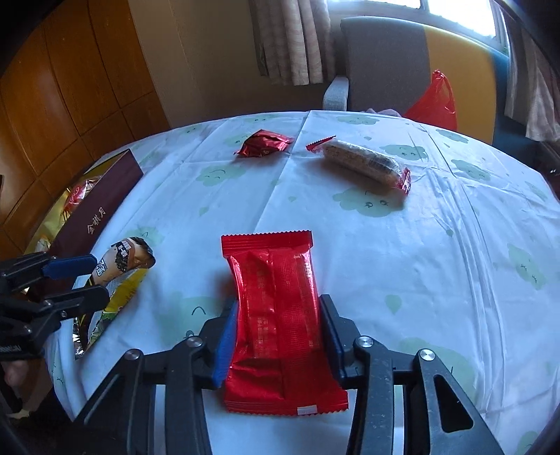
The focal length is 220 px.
Give the depth of the spot at x=190, y=87 relative to the camera.
=> approximately 117.2 centimetres
Looking at this photo, what's the depth of the spot at x=100, y=242?
=> approximately 19.9 centimetres
I want to know how far the spot at x=177, y=369 is from the camera.
=> approximately 5.8 centimetres
Compute the norm of the vector from the spot at x=396, y=194 to the spot at x=403, y=239.
=> approximately 5.7 centimetres
closest to cam between the spot at x=403, y=239 and the spot at x=277, y=419?
=> the spot at x=277, y=419
